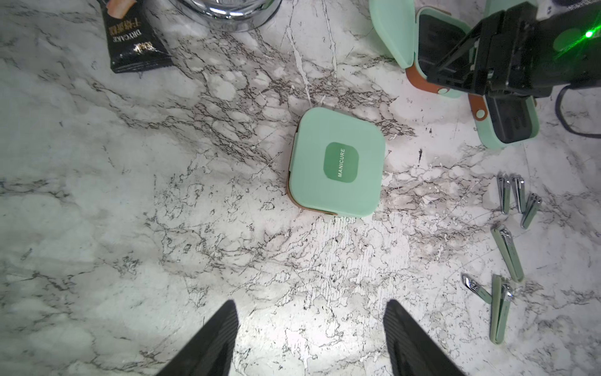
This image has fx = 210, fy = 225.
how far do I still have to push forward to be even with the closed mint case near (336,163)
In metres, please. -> 0.152 metres along the approach axis.
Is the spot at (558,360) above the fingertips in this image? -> No.
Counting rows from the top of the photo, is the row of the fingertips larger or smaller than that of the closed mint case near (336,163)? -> The row number is larger for the fingertips.
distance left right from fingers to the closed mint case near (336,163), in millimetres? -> My estimate is 33 millimetres right.
